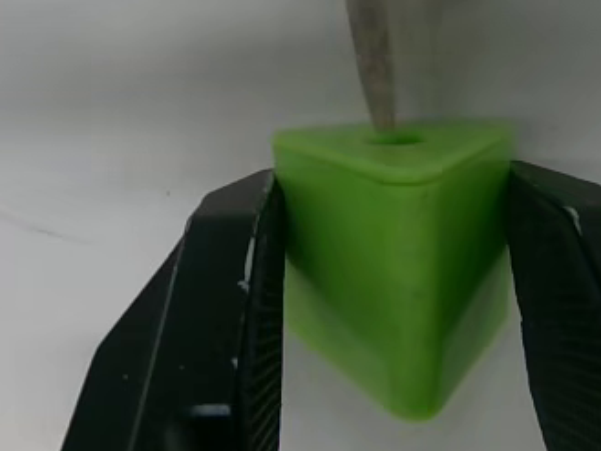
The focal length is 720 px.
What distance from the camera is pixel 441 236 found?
0.255 feet

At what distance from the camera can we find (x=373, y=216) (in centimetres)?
7.9

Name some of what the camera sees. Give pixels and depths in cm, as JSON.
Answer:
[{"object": "lime green block", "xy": [393, 236], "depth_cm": 7.7}]

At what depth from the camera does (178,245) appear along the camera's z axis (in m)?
0.077

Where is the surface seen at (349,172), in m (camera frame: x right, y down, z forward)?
(0.006, -0.006, 0.081)

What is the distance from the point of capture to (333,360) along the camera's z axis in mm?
94

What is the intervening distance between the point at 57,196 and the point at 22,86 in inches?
0.65

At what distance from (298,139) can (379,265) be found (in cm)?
2.2

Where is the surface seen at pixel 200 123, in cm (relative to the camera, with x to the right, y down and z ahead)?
(-1.4, -1.5, 10.2)

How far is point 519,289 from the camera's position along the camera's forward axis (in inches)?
3.52

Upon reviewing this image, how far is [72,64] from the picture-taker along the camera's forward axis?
10.1 cm

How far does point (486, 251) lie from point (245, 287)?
34mm

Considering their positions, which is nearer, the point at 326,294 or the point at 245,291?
the point at 245,291

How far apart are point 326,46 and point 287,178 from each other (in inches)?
0.79

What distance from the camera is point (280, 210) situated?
0.092 meters

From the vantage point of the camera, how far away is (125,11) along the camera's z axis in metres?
0.099

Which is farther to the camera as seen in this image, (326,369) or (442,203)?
(326,369)
